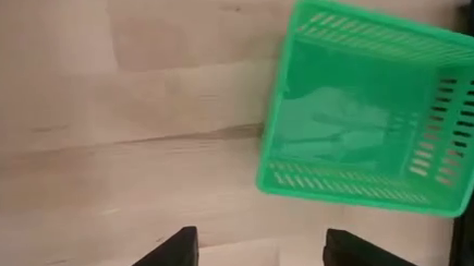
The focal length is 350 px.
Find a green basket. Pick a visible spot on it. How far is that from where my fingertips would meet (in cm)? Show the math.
Where the fingertips would meet: at (264, 238), depth: about 10.9 cm
Green basket: at (392, 85), depth: about 27.3 cm
Forward = object depth - fingertip depth = 27.3 - 10.9 = 16.4 cm
Right of the fingertips: about 11.6 cm
Down from the fingertips: about -9.1 cm
Straight-line distance = sqrt(forward^2 + right^2 + down^2) = sqrt(16.4^2 + 11.6^2 + (-9.1)^2) = 22.1 cm
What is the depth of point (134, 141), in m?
0.258
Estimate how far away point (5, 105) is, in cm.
23.8
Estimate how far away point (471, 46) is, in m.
0.215
